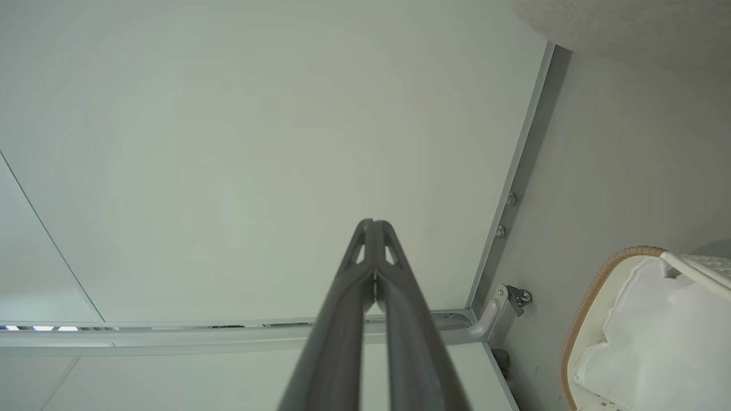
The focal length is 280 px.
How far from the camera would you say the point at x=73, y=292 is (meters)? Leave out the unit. 0.728
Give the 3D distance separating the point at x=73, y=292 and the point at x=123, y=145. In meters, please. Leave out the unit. 0.494
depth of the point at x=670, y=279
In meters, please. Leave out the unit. 0.328
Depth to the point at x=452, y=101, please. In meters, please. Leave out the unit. 0.594
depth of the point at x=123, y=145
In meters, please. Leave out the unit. 0.568
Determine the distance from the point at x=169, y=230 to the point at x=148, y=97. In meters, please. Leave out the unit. 0.314
